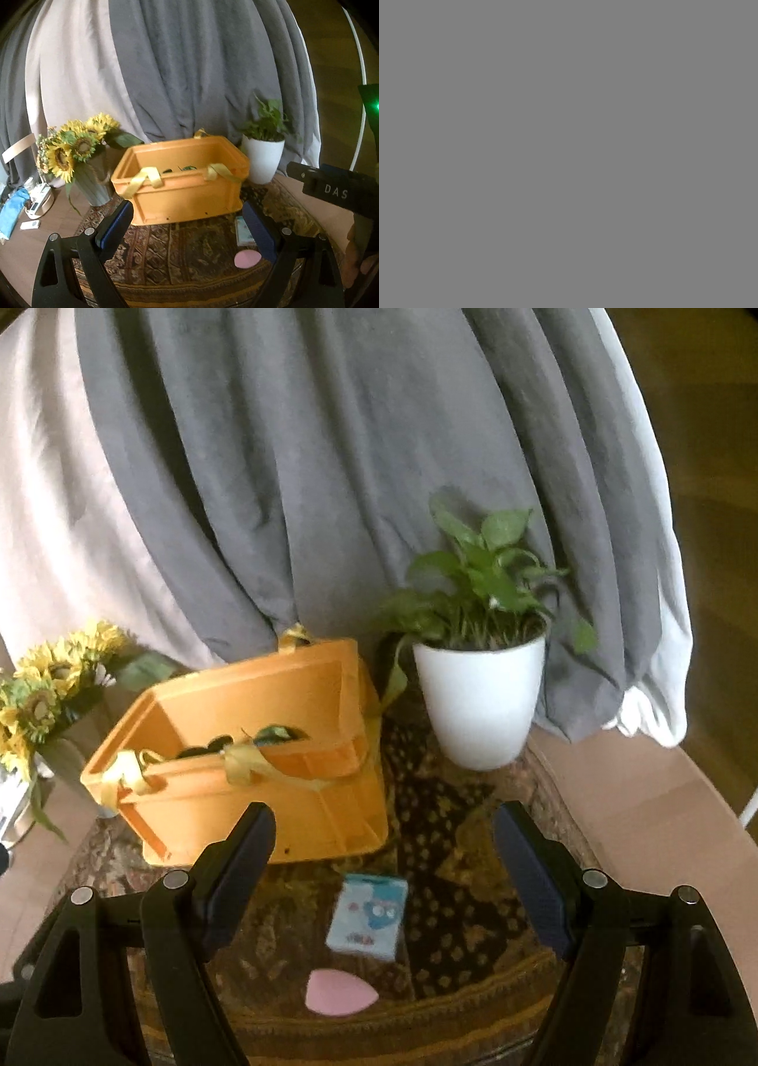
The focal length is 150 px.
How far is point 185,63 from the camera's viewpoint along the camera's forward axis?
0.403 meters

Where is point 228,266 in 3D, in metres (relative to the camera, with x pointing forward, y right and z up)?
(0.221, 0.078, -0.204)

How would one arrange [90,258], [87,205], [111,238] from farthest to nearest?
1. [87,205]
2. [111,238]
3. [90,258]

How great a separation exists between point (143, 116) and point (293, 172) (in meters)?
0.515

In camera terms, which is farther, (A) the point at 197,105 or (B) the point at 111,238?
(A) the point at 197,105

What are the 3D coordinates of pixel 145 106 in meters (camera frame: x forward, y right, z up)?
(0.454, -0.143, 0.185)

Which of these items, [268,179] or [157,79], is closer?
[157,79]

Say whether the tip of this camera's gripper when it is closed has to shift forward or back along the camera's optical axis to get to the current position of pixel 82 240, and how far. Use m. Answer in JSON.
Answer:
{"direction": "back", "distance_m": 0.073}

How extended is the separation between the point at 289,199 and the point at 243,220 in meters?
0.193

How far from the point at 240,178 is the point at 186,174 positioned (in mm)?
112

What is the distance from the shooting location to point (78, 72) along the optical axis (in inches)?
12.95

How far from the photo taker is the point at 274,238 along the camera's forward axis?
6.2cm

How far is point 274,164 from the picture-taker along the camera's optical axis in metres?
0.395

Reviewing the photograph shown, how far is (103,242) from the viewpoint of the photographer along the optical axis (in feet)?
0.207

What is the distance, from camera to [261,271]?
0.634ft

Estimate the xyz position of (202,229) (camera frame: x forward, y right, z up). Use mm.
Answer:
(310, 33, -161)

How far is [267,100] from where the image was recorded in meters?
0.403

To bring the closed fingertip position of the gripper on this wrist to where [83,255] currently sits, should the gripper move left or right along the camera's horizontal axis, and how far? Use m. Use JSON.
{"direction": "left", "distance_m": 0.052}

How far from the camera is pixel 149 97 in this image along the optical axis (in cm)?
42.0

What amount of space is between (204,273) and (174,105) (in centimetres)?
47.0

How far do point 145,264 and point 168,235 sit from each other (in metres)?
0.089

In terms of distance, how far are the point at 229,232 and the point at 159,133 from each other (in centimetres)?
43.5

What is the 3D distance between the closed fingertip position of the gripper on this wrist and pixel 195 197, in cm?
19.0

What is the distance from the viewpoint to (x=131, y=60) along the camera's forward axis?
35.9 cm

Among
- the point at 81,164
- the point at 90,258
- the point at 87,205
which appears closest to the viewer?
the point at 90,258

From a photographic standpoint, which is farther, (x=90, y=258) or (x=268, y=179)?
(x=268, y=179)

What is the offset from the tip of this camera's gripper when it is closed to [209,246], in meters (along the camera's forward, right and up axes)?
(0.139, 0.047, -0.147)
